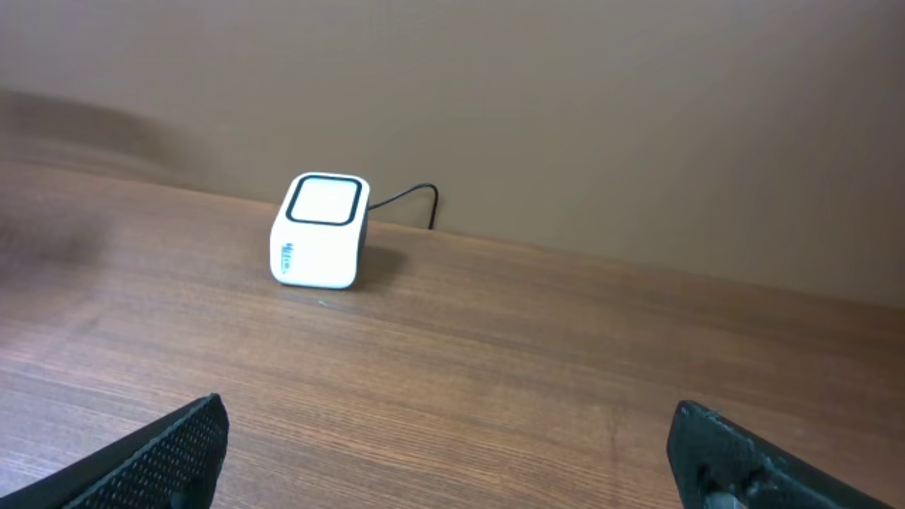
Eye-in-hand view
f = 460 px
Quick check: the white scanner wider than 5 centimeters? yes
